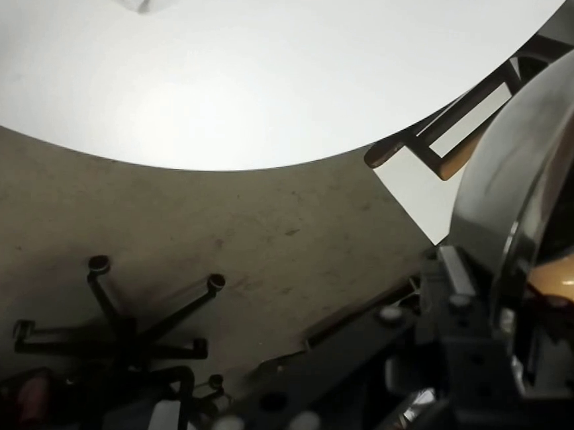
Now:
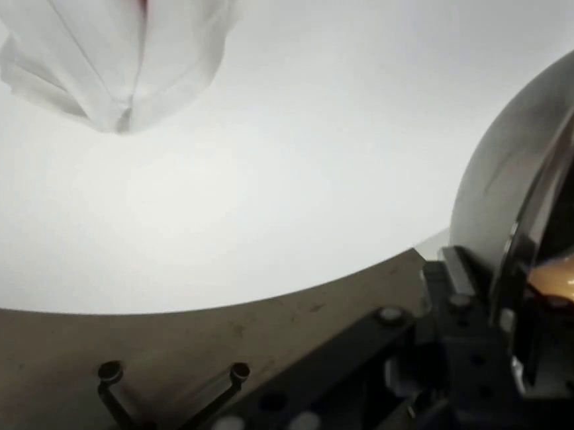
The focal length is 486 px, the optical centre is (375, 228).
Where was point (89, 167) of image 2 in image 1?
[113, 37]
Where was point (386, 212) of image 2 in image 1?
[337, 112]
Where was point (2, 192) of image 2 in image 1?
[50, 47]
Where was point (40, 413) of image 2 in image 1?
[33, 294]
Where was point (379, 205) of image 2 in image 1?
[331, 105]
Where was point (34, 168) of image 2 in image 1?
[74, 31]
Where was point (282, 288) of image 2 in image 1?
[251, 163]
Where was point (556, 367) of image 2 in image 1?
on the gripper
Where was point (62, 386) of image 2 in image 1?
[54, 271]
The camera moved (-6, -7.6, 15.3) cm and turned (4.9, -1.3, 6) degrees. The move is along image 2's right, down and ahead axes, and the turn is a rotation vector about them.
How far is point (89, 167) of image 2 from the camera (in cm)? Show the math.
Same point in image 1: (113, 37)
Lens distortion: small
Corrected for the turn = (113, 37) rotated by (-4.9, 1.3, -6) degrees = (118, 112)
Parallax in y = 112 − 167 = -55 px
Pixels from centre = 112 − 228 = -116 px
Depth = (focal length × move down − pixels from centre × move ahead) / parallax = (486 × (-7.6) − (-116) × 15.3) / (-55) = (-3693.6 − (-1774.8)) / (-55) = -1918.8 / (-55) = 34.9 cm
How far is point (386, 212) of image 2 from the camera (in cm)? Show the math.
Same point in image 1: (337, 112)
Lens distortion: small
Corrected for the turn = (337, 112) rotated by (-4.9, 1.3, -6) degrees = (339, 159)
Parallax in y = 159 − 212 = -53 px
Pixels from centre = 159 − 228 = -69 px
Depth = (focal length × move down − pixels from centre × move ahead) / parallax = (486 × (-7.6) − (-69) × 15.3) / (-53) = (-3693.6 − (-1055.7)) / (-53) = -2637.9 / (-53) = 49.8 cm
